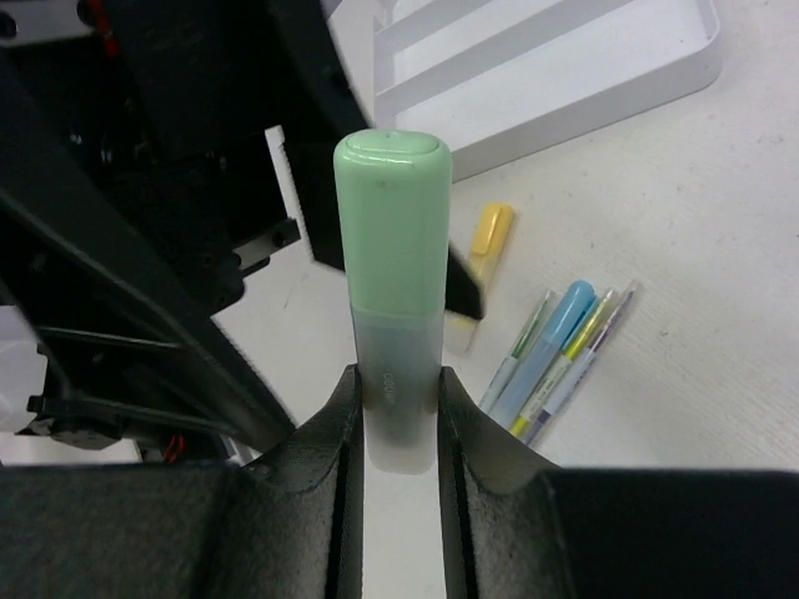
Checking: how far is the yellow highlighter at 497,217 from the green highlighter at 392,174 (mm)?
285mm.
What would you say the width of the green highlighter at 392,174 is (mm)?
22mm.
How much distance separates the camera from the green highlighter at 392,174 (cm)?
9.3cm.
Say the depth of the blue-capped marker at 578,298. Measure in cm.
31.3cm.
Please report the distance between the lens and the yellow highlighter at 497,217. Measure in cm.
36.7cm.
